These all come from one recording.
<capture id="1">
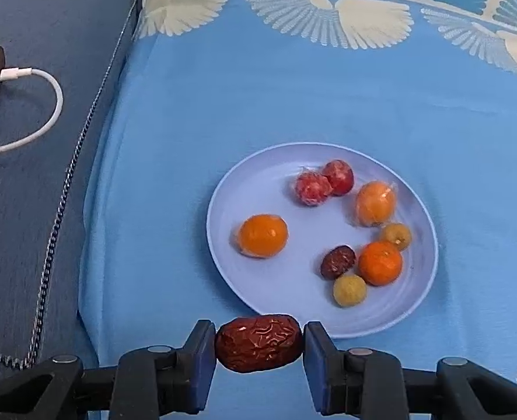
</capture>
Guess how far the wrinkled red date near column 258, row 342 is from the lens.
13.7cm
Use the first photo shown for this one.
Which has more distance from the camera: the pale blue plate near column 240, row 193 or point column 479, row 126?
Point column 479, row 126
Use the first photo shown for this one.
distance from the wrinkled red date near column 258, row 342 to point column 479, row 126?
46.9cm
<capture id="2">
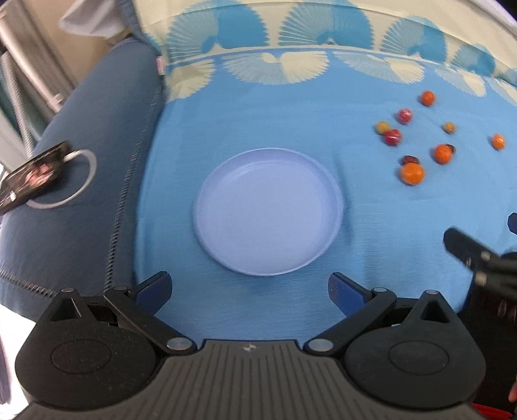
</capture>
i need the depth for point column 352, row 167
34.9cm
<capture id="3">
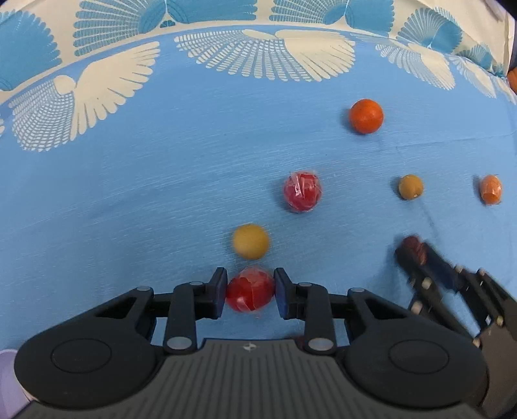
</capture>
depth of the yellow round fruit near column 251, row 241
16.3cm
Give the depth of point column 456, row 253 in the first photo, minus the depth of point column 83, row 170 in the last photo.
17.5cm
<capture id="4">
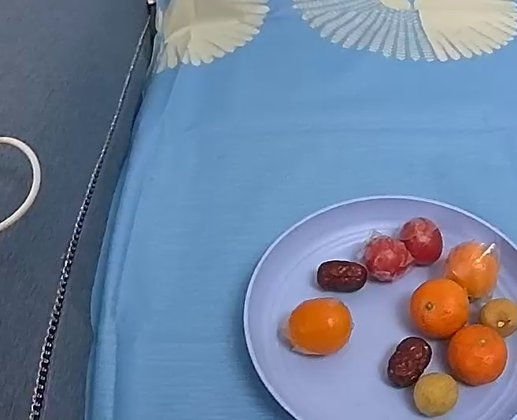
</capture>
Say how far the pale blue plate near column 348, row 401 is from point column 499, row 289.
12.9cm
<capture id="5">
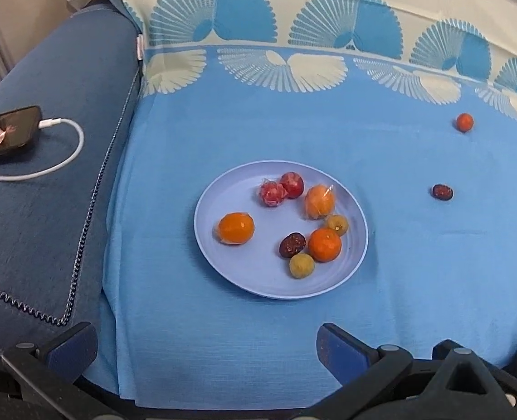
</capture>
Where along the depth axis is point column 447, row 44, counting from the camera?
65.5cm
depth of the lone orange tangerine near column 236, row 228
35.7cm
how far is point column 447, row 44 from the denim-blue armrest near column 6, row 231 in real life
90.9cm
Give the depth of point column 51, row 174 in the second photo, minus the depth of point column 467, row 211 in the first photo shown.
-18.8cm
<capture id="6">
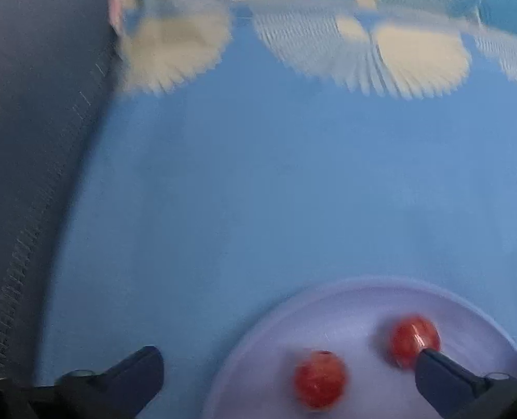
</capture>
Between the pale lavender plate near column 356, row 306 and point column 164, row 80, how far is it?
30.6cm
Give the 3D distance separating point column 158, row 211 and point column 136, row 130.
10.0cm
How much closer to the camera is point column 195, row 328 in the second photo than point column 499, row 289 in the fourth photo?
9.4cm
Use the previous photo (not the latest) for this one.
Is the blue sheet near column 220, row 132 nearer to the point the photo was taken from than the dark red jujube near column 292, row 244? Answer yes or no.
No
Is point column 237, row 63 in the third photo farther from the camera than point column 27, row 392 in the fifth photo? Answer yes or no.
Yes
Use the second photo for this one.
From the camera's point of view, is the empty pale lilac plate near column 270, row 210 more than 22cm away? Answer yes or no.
Yes
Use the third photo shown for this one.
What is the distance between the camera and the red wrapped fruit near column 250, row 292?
13.3cm
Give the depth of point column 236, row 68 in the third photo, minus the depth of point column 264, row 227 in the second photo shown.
-7.3cm
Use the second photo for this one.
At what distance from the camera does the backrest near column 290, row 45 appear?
50.3cm
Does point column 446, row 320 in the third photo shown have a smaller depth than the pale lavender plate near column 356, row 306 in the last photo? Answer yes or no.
Yes
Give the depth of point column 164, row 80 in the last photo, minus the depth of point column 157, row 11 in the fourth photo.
-24.6cm
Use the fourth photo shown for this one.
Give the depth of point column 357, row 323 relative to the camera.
36.4cm
